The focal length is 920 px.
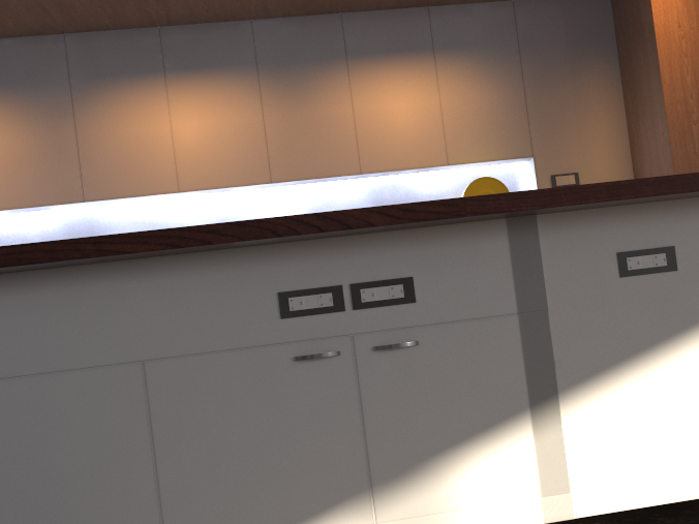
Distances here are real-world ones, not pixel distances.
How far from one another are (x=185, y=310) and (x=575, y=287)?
1.00m

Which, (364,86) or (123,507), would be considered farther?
(364,86)

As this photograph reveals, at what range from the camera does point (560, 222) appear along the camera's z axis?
2.38 metres

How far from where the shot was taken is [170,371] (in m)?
2.31

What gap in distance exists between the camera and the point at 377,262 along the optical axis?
2.35m

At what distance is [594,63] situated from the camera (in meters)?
5.17

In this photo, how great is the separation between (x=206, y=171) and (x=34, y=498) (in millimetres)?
2960

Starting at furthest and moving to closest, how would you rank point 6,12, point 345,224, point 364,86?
point 364,86
point 6,12
point 345,224

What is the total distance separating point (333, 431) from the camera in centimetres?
231

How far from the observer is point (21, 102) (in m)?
5.03

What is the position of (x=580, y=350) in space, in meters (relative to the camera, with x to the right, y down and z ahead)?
(0.61, 0.23, 2.35)

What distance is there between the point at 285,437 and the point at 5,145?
3.32 metres

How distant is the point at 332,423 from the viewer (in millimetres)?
2312

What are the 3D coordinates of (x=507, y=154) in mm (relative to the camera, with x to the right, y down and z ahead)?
(883, -603, 5108)

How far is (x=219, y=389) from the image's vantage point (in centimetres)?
231

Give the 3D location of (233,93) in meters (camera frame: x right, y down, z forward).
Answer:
(-0.62, -0.90, 5.08)

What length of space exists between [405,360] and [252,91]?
3.06 meters

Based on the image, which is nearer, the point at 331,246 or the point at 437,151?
the point at 331,246

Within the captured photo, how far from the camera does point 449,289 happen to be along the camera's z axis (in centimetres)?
235

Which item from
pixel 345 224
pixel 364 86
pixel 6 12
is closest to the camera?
pixel 345 224

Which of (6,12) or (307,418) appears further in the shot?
(6,12)

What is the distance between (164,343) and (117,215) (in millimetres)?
3065

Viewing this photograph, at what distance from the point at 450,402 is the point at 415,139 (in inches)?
116
